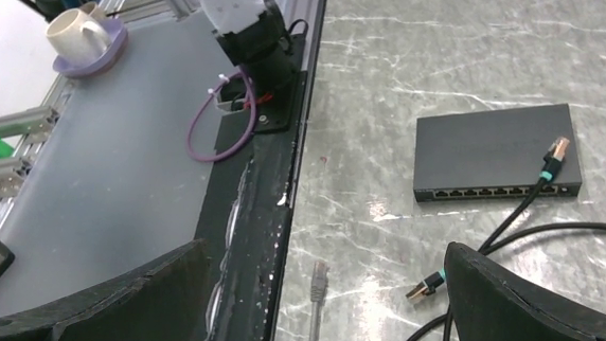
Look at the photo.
Operator: Treated as a south-up map, would the grey plug located at (319,272) lie to the south of the switch port located at (496,192)?
1. yes 2. no
Robot: 2. no
Operator: If this photo were placed immediately to the right of another photo, would the switch port located at (496,192) be closer to the join than to this photo's outer edge?
1. no 2. yes
Robot: 1. no
Operator: If the wrist camera were aimed at the switch port located at (496,192), which way should it pan to aim at the grey plug located at (319,272), right or left?
1. left 2. right
Robot: 1. left
